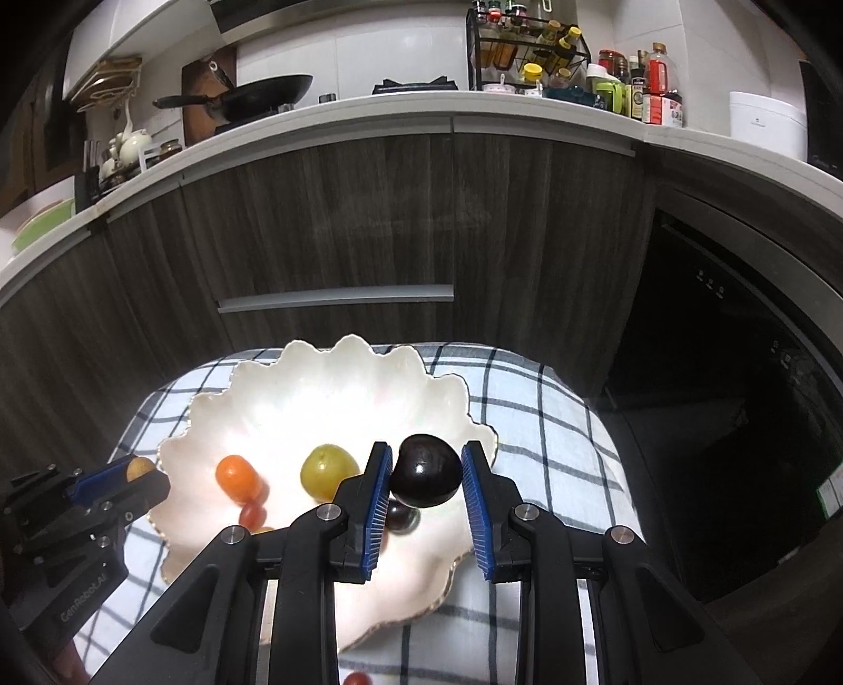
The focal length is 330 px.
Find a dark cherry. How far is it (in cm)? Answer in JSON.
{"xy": [425, 479], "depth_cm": 11.0}
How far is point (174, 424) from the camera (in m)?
0.312
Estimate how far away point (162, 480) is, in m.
0.127
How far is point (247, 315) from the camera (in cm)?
69.9
